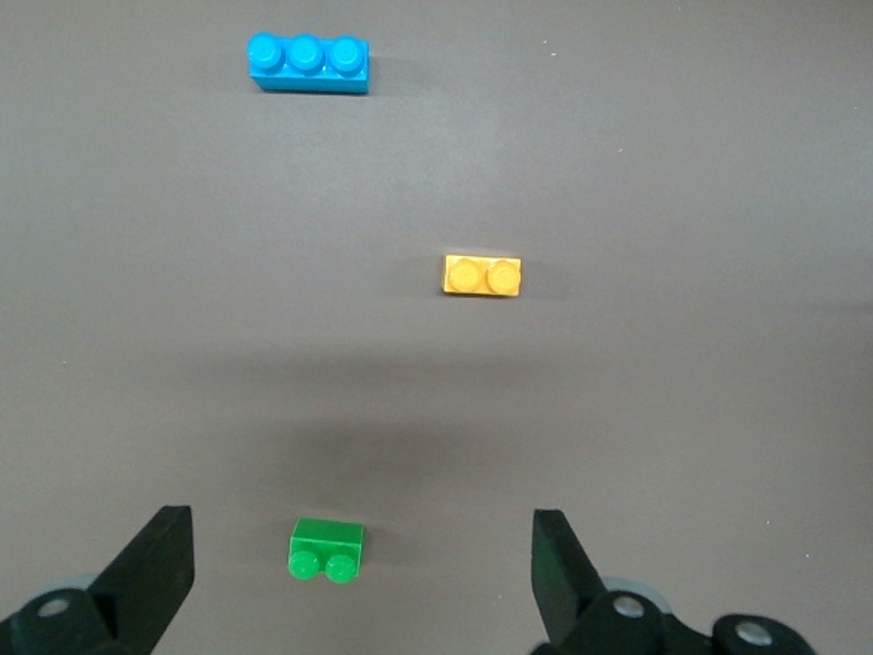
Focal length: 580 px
To move the yellow block at (467, 274) onto the spot where the small green two-stud brick at (326, 547) is, which way and how far in camera left/right, up/down and forward/back? I need it in centimeters.
Answer: left by 11.9 centimeters; down by 23.6 centimeters; forward by 3.0 centimeters
For the yellow block at (467, 274), the stationary target, which direction must the blue brick at (302, 63) be moved horizontally in the image?
Answer: right
For moving the blue brick at (302, 63) to the small green two-stud brick at (326, 547), state the direction in the image: up or down.
Answer: down
Is advancing the gripper 57 centimeters enough to take its fingertips past the blue brick at (302, 63)?
Answer: yep
